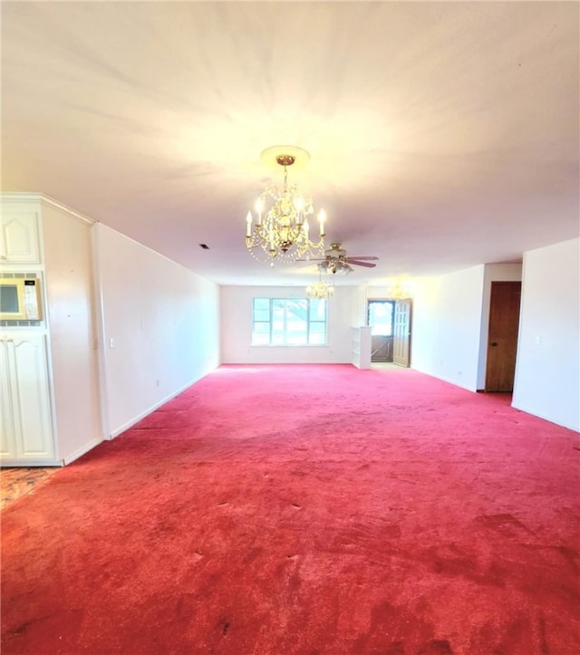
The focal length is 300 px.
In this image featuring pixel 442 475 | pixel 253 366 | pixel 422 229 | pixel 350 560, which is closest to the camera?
pixel 350 560

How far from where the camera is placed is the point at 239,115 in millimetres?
1496

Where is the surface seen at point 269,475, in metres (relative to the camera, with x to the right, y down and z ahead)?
(-0.18, 1.29, 2.65)

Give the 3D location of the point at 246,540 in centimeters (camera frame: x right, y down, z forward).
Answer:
(-27, 131, 188)

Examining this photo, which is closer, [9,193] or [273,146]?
[273,146]

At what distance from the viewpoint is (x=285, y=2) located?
0.99 meters

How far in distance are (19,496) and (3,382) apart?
977 mm

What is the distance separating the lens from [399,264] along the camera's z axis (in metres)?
5.72

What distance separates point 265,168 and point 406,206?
1381 mm

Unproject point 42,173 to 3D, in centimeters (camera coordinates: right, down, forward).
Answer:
(-174, -108, 214)

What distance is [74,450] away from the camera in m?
2.94

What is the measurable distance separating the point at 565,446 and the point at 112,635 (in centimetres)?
420

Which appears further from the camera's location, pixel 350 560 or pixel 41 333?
pixel 41 333

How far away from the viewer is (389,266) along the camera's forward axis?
19.5 feet

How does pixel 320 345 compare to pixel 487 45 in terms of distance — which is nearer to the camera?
pixel 487 45

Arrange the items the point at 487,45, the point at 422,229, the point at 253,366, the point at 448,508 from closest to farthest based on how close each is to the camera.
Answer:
1. the point at 487,45
2. the point at 448,508
3. the point at 422,229
4. the point at 253,366

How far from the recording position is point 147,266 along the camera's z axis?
14.3 feet

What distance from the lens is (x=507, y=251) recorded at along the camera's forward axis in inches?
177

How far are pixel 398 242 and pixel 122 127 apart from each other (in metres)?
3.37

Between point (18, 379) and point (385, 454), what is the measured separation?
3.46 meters

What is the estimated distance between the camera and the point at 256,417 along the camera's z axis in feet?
13.7

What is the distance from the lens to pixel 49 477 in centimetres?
260

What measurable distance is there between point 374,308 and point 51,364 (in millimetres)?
9004
